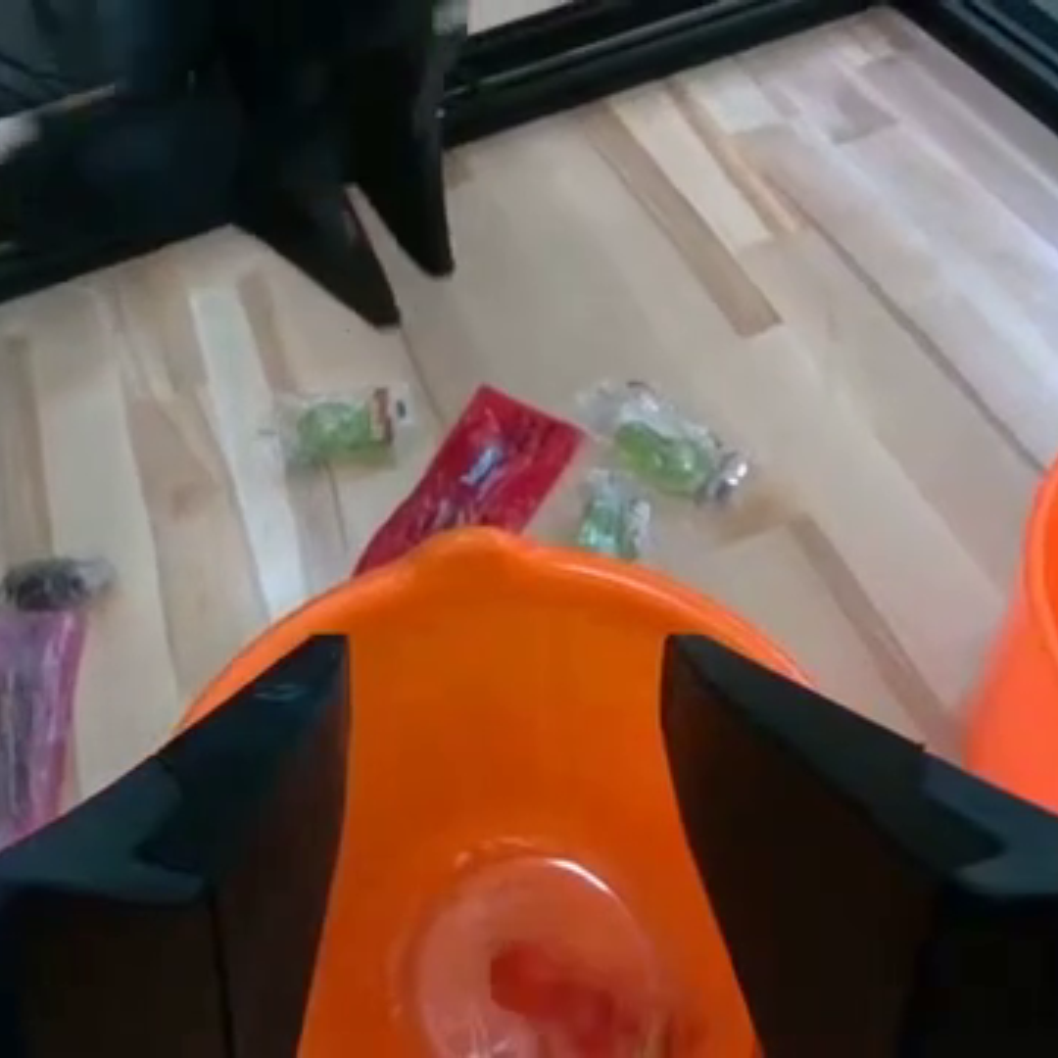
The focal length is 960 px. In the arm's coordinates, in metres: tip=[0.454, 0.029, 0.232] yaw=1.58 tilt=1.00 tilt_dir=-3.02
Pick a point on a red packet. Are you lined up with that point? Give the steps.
Red packet: pixel (506, 454)
Where the gripper would land if it went straight down: (608, 1021)
Error right in the picture ≈ -0.022 m
Error up in the picture ≈ 0.226 m
Picture right, in the arm's axes = (cos(yaw), sin(yaw)) = (cos(1.58), sin(1.58)) = (-0.009, 1.000)
Picture up, in the arm's axes = (-sin(yaw), cos(yaw)) = (-1.000, -0.009)
Move = error right * picture right + error up * picture up = -0.022 * (-0.009, 1.000) + 0.226 * (-1.000, -0.009) = (-0.226, -0.024) m
New position = tip + move = (0.454, 0.029) + (-0.226, -0.024) = (0.228, 0.005) m
Distance to move = sqrt((-0.226)^2 + (-0.024)^2) = 0.227 m
Lined up (within 0.02 m)? 0.227 >= 0.02, so no
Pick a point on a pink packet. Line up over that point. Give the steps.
Pink packet: pixel (16, 665)
Where the gripper would land if it went straight down: (608, 1021)
Error right in the picture ≈ -0.232 m
Error up in the picture ≈ 0.140 m
Picture right, in the arm's axes = (cos(yaw), sin(yaw)) = (cos(1.58), sin(1.58)) = (-0.009, 1.000)
Picture up, in the arm's axes = (-sin(yaw), cos(yaw)) = (-1.000, -0.009)
Move = error right * picture right + error up * picture up = -0.232 * (-0.009, 1.000) + 0.140 * (-1.000, -0.009) = (-0.138, -0.233) m
New position = tip + move = (0.454, 0.029) + (-0.138, -0.233) = (0.316, -0.204) m
Distance to move = sqrt((-0.138)^2 + (-0.233)^2) = 0.271 m
Lined up to begin with (within 0.02 m)? 0.271 >= 0.02, so no
